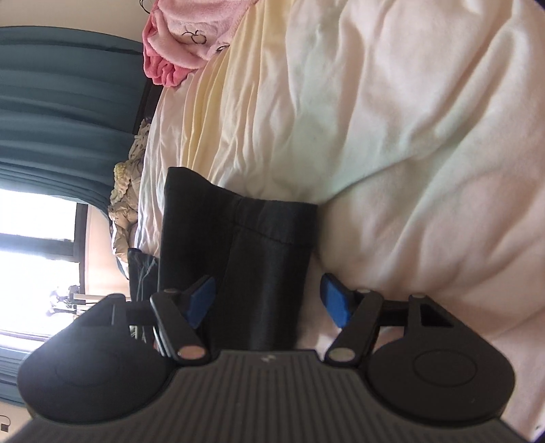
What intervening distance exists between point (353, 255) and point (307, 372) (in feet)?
0.31

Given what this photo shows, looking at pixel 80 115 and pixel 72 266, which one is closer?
pixel 80 115

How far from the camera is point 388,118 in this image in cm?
11.2

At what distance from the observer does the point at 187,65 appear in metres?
0.41

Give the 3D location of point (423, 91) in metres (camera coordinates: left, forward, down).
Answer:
(-0.074, 0.091, -0.060)

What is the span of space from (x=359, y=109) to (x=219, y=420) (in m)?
0.15

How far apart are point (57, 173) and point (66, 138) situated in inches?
9.03

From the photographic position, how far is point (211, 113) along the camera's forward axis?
328 millimetres

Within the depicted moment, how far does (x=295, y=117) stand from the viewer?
0.617 ft

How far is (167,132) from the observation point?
460 mm

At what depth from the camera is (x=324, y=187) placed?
155 millimetres

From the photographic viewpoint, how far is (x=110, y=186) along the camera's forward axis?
55.35 inches

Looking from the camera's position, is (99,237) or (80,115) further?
(99,237)

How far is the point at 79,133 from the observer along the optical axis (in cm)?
123.1

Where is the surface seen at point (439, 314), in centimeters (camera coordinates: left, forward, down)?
(-6.0, 6.9, 3.3)

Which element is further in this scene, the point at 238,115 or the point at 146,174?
the point at 146,174

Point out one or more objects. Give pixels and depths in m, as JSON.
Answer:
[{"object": "bed", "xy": [392, 153], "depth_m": 0.111}]

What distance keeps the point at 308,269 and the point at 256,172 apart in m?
0.11
